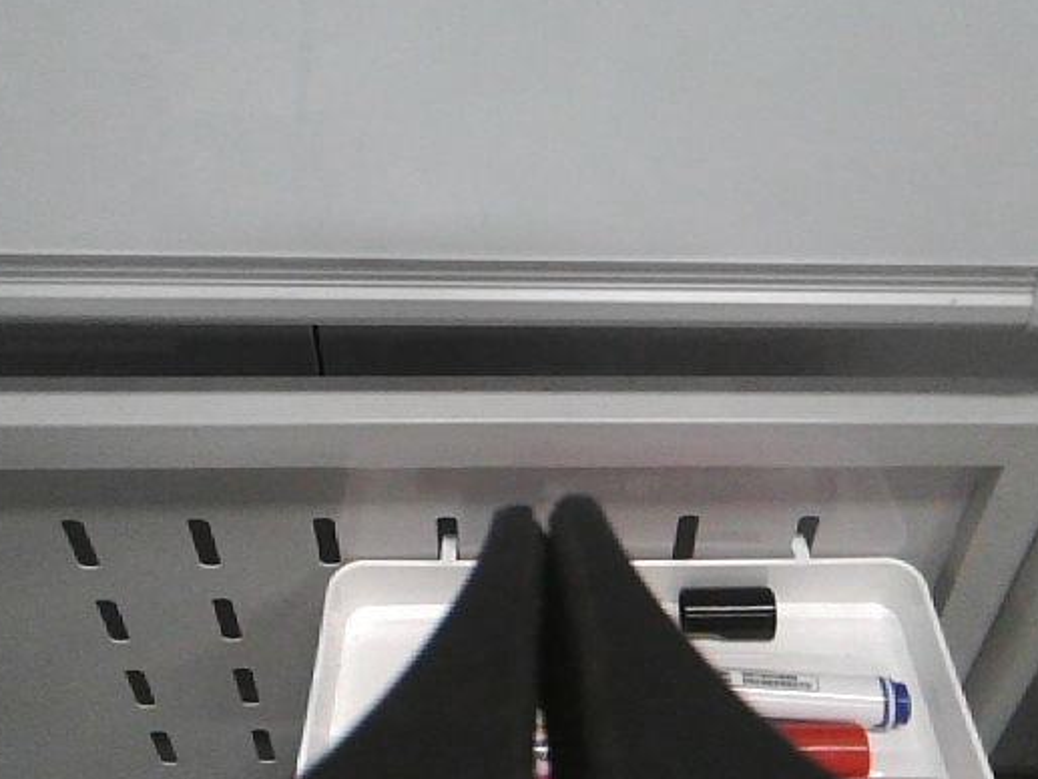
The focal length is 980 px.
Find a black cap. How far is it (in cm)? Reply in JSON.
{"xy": [725, 613], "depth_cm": 33.4}
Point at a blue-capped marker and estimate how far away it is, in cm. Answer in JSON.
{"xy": [820, 693], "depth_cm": 31.2}
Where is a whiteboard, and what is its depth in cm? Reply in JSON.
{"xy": [508, 49], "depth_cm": 23.4}
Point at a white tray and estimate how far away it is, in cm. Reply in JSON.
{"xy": [356, 651], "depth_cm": 33.4}
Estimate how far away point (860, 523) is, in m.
0.349
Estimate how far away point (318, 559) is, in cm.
34.5
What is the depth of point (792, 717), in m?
0.313
